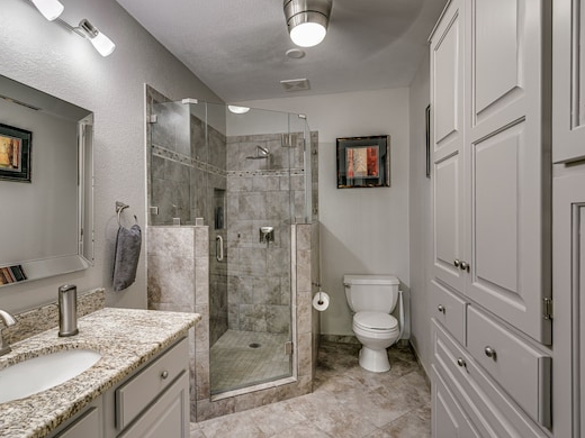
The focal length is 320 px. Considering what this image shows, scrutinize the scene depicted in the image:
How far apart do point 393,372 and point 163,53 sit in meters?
3.05

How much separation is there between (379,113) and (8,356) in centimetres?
324

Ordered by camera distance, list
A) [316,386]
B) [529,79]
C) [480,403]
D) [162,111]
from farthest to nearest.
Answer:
[316,386]
[162,111]
[480,403]
[529,79]

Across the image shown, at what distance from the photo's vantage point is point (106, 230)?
1.69 metres

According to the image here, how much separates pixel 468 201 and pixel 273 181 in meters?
1.61

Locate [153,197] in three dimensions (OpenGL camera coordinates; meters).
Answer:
(-0.93, 0.15, -2.07)

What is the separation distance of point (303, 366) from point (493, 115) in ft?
6.72

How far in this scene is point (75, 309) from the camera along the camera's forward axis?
1253 millimetres

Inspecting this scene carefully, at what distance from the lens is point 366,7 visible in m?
1.87

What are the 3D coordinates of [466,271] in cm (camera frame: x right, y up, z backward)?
(61, -18, -119)

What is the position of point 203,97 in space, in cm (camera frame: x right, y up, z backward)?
(-84, 114, -292)

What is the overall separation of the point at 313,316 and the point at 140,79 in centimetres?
211

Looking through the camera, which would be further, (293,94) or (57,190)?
(293,94)

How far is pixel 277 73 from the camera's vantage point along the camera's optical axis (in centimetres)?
276

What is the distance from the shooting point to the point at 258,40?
7.22 ft

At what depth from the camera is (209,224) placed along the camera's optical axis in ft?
7.46

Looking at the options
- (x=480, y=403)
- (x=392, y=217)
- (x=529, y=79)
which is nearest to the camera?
(x=529, y=79)

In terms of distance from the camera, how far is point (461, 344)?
4.06 feet

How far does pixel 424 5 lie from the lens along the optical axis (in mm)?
1883

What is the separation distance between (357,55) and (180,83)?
139 centimetres

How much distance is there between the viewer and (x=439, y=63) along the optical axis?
4.76ft

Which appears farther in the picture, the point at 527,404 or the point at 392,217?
the point at 392,217
